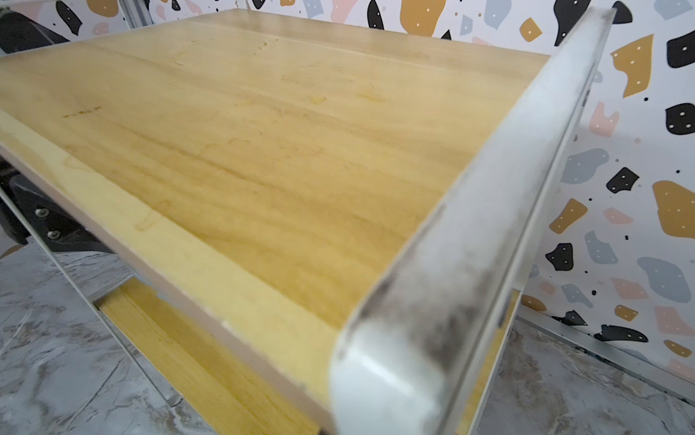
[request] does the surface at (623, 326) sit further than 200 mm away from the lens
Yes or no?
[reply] yes
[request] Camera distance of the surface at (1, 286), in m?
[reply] 0.56 m
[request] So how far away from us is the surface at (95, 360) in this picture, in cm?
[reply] 45 cm
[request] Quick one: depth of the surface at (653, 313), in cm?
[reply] 36 cm
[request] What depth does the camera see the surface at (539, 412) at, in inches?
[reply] 14 in
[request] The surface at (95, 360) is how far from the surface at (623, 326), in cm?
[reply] 65 cm
